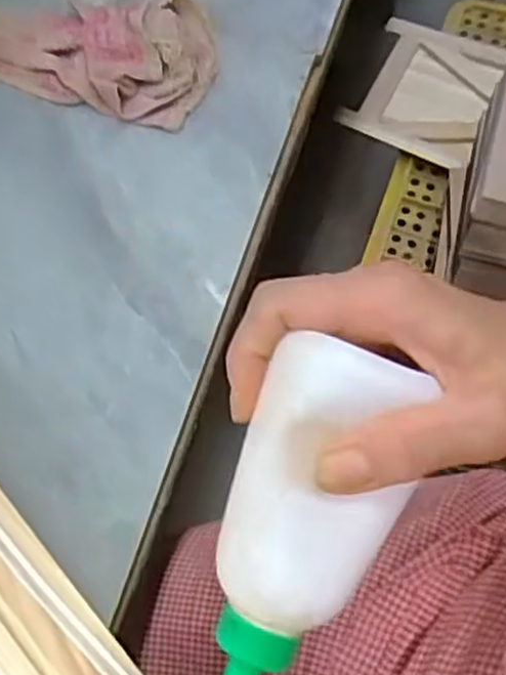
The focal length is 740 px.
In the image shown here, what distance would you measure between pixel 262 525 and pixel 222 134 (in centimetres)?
30.7

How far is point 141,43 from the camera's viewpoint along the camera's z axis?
478 mm

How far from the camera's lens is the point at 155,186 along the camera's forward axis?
1.517 ft

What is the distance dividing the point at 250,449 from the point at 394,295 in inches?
2.87

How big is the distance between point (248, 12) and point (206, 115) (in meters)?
0.097

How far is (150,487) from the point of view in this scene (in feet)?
1.252

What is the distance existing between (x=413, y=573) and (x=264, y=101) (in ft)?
1.018

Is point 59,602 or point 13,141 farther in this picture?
point 13,141

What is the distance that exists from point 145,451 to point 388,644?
0.170m

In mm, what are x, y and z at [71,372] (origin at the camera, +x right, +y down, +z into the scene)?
(-100, 20, 409)

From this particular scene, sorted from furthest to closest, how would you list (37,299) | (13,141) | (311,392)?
(13,141) → (37,299) → (311,392)

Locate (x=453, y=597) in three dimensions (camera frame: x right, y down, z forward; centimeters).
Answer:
(10.7, 14.0, 38.9)

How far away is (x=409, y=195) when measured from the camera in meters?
0.940

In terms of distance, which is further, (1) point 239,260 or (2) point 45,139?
(2) point 45,139

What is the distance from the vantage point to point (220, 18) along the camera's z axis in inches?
20.59

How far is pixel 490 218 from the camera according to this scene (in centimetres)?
60.0

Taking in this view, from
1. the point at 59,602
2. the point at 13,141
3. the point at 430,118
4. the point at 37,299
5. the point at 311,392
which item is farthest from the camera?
the point at 430,118

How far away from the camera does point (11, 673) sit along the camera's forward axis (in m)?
0.263

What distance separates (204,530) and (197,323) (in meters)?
0.155

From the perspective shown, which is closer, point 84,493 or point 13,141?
point 84,493

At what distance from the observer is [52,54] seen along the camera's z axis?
0.498 meters

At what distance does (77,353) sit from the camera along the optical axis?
414 millimetres

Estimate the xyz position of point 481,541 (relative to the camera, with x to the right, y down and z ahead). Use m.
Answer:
(0.126, 0.112, 0.401)
